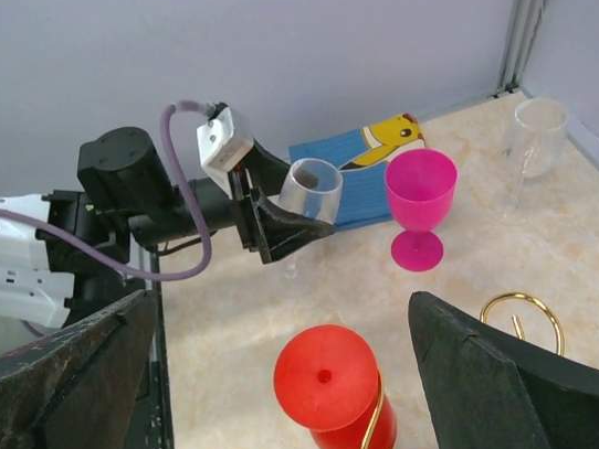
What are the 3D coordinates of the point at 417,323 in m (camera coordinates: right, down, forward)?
(0.038, 0.032, 0.140)

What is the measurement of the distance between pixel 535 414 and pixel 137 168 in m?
0.354

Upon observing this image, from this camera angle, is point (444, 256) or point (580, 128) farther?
point (580, 128)

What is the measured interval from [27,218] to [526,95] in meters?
0.808

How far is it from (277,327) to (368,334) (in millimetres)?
126

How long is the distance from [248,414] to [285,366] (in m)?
0.274

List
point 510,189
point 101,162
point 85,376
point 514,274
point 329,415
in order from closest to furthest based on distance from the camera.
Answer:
point 85,376 < point 329,415 < point 101,162 < point 514,274 < point 510,189

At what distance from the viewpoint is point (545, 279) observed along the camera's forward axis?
0.575 m

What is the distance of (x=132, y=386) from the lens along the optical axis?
123 millimetres

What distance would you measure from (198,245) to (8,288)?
0.297 meters

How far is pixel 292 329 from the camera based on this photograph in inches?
23.59

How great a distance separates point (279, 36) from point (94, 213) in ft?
1.349

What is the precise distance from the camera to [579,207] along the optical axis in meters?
0.630

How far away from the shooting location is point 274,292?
2.092 ft

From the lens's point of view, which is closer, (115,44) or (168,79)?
(115,44)

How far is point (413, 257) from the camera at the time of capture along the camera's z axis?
62.8 cm

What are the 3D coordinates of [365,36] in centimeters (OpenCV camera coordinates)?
(10.6, -30.3, 70.6)

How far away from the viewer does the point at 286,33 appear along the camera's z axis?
0.669 meters

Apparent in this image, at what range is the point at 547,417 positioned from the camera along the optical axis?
0.231 ft

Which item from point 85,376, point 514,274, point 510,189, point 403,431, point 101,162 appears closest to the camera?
point 85,376

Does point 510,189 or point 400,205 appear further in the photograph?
point 510,189

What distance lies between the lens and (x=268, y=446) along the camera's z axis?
51.4 centimetres

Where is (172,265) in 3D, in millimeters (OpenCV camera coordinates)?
(-207, 67, 703)
